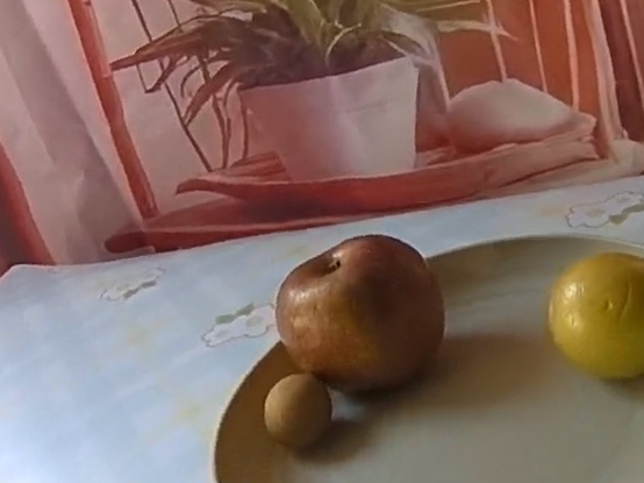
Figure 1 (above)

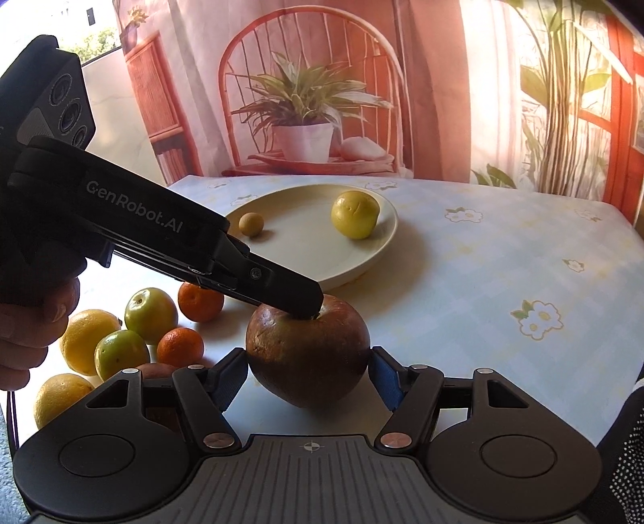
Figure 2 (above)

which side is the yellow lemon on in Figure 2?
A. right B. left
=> B
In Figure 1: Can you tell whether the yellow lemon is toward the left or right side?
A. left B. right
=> B
